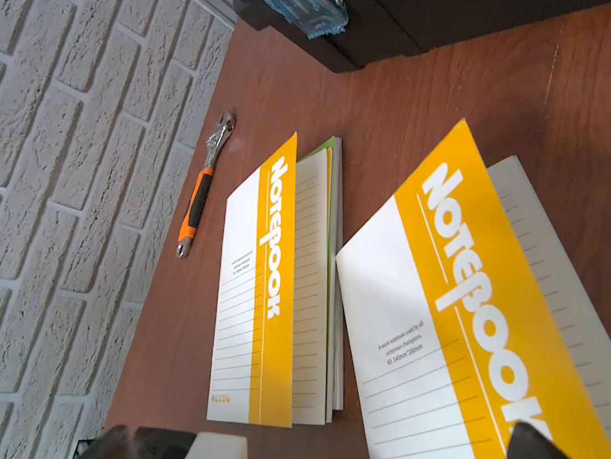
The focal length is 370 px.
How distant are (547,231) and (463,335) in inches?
2.66

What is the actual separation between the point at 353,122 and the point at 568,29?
0.17 meters

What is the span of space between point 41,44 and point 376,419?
2.046 ft

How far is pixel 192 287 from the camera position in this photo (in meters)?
0.48

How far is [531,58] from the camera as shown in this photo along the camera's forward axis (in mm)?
225

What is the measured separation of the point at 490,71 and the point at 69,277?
608 millimetres

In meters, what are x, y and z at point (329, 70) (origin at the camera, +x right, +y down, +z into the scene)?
(0.026, -0.154, 0.390)

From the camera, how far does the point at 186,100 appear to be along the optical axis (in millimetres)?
675

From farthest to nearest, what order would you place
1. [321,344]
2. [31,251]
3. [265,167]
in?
[31,251], [265,167], [321,344]

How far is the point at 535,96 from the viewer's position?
21.7 cm

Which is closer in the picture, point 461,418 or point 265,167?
point 461,418

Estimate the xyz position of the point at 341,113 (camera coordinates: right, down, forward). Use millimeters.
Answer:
(34, -102, 352)

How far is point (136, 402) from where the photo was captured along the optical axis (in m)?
0.50

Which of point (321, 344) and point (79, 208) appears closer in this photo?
point (321, 344)

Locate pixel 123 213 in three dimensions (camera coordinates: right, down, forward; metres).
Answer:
(-0.293, -0.024, 0.622)

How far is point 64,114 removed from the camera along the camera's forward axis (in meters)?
0.56

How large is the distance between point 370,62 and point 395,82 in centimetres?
3.6

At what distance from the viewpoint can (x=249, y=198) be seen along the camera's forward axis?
35.4cm

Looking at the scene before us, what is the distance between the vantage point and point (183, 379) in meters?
0.42

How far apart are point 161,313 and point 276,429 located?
0.953ft

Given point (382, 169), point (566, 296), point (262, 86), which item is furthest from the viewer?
point (262, 86)

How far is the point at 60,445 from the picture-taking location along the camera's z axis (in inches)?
23.14

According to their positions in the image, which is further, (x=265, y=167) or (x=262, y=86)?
(x=262, y=86)
